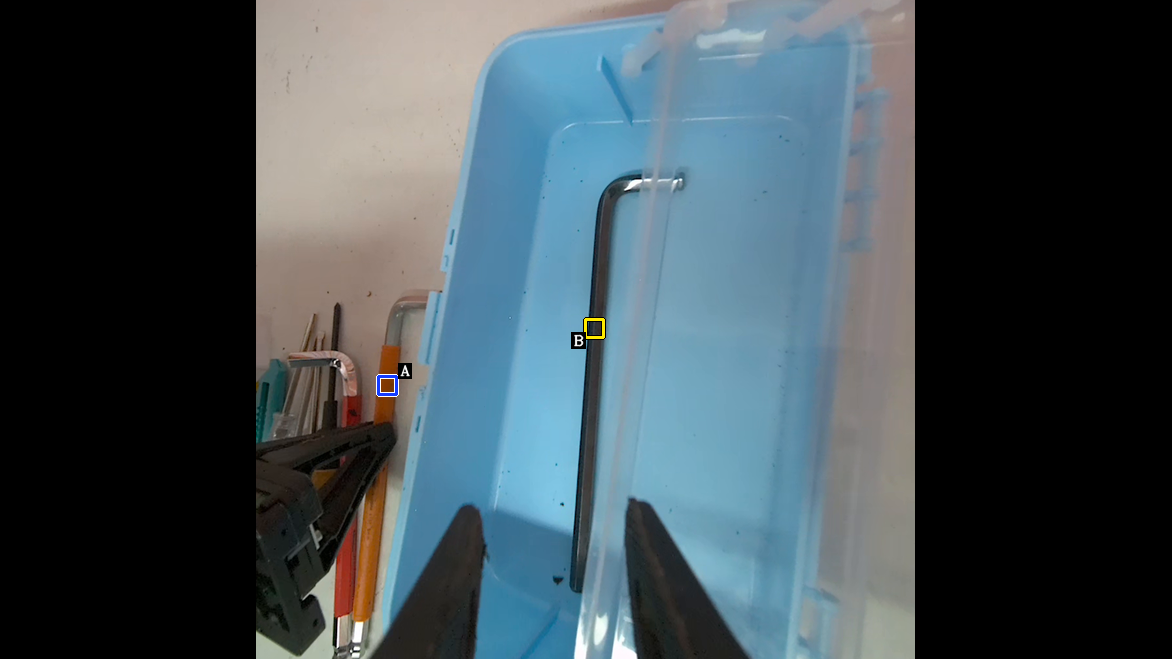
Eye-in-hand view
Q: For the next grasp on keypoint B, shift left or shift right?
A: Right
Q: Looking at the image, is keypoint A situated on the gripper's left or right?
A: Left
